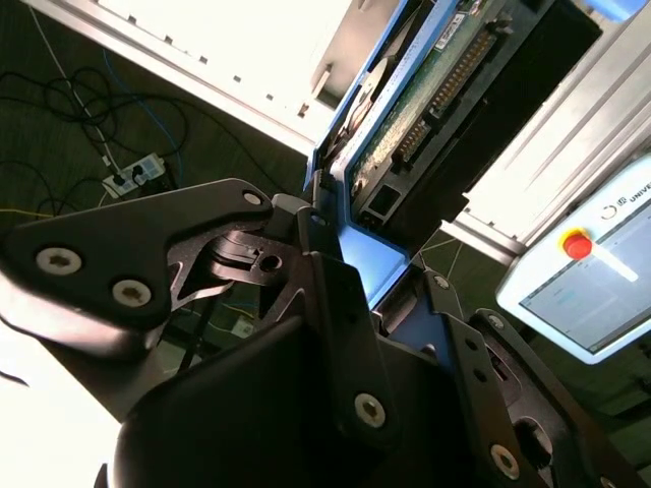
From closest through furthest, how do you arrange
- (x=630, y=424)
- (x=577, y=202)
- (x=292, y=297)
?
(x=292, y=297), (x=577, y=202), (x=630, y=424)

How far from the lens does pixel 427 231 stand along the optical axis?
0.133m

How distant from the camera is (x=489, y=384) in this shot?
0.290ft

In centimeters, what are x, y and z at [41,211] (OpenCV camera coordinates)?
(-105.1, -11.2, 147.9)

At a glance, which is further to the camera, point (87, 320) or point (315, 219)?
point (315, 219)

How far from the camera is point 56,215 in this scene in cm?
148.5

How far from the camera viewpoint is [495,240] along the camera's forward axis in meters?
0.531

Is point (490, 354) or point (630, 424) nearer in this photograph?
point (490, 354)

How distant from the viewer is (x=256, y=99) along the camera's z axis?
45.1cm

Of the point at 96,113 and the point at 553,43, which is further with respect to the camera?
the point at 96,113

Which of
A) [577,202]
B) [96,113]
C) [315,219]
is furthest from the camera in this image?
[96,113]

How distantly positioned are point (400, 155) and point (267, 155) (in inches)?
49.85

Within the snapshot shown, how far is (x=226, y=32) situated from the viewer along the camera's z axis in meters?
0.416

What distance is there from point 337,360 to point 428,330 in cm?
4.4

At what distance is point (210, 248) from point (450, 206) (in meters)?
0.075

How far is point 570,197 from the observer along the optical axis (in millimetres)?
495

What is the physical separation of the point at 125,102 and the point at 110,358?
1.420 metres

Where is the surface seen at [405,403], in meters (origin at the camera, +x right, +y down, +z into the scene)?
(0.016, 0.032, 0.080)

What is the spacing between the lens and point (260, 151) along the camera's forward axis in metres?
1.340

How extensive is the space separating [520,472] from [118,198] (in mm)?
1567

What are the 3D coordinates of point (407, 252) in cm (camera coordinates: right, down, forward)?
(2.8, 0.4, 13.7)

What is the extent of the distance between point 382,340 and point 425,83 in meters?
0.082

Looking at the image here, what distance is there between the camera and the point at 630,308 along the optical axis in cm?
53.7
